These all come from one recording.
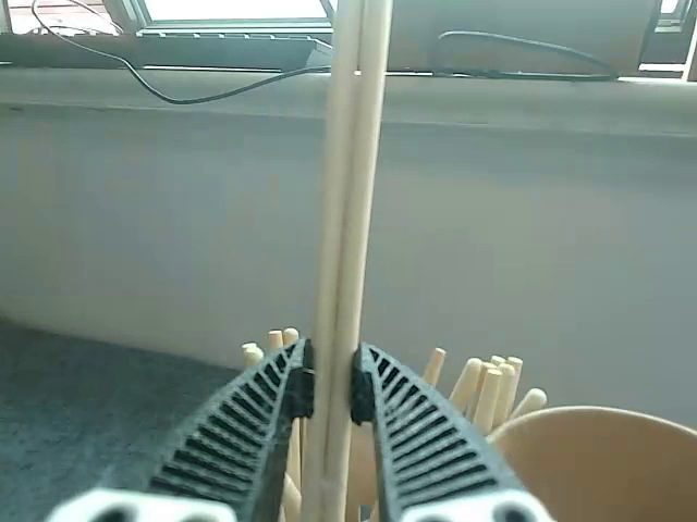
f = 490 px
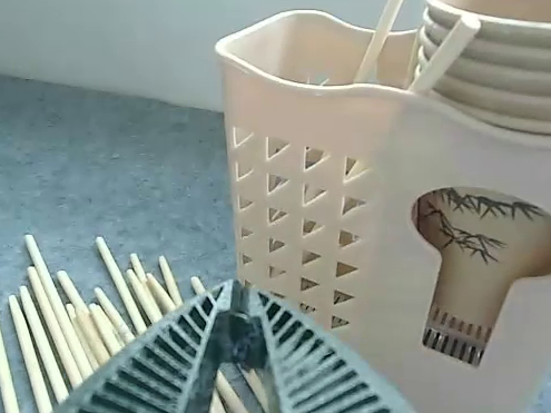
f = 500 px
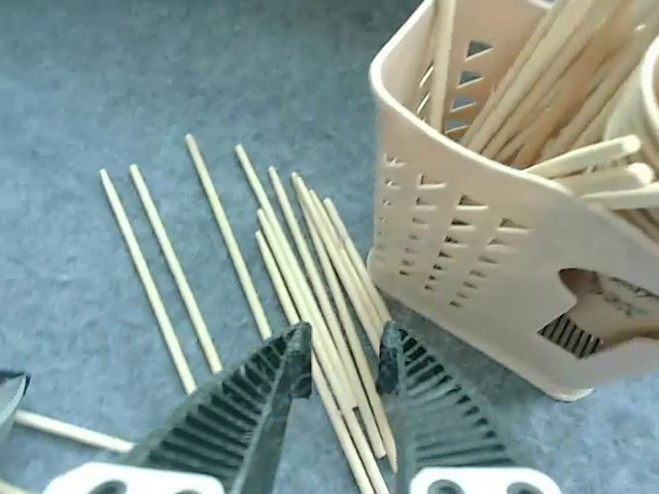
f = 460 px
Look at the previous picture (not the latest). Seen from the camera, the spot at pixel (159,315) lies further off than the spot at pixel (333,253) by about 82 mm.
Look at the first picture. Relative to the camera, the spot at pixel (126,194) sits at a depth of 458 mm.
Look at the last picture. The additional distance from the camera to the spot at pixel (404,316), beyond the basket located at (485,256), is 90 mm.
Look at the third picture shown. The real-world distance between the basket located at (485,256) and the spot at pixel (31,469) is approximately 254 mm.
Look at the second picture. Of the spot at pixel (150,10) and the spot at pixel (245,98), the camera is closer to the spot at pixel (245,98).
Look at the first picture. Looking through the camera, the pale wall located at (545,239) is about 351 mm away.
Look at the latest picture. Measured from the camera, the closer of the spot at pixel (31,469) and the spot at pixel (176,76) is the spot at pixel (31,469).
